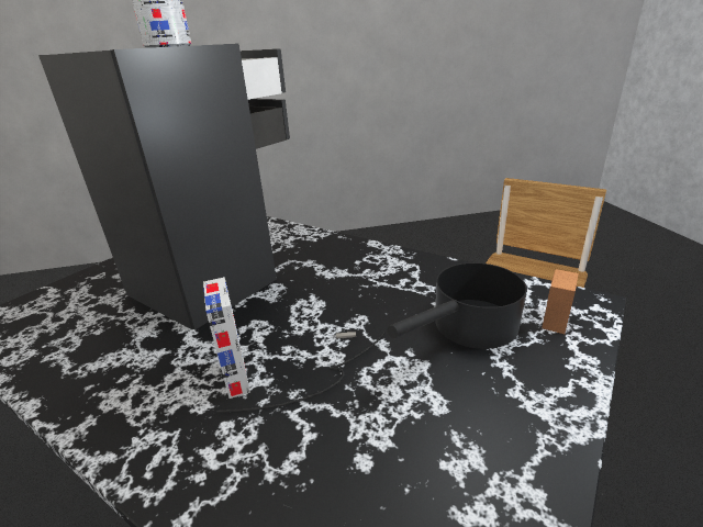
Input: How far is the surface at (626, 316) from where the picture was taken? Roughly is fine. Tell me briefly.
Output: The surface at (626, 316) has a depth from the camera of 234 cm.
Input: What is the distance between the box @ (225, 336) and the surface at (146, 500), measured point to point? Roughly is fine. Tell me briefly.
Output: The direct distance between the box @ (225, 336) and the surface at (146, 500) works out to 24 cm.
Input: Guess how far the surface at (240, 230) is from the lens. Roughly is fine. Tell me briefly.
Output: The surface at (240, 230) appears at a camera distance of 91 cm.
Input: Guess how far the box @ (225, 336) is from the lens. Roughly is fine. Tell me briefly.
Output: Measured from the camera, the box @ (225, 336) is 65 cm away.
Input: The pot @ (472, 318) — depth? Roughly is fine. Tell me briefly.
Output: Measured from the camera, the pot @ (472, 318) is 75 cm away.
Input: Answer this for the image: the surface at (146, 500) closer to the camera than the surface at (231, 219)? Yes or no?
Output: yes
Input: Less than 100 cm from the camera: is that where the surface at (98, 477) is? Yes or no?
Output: yes
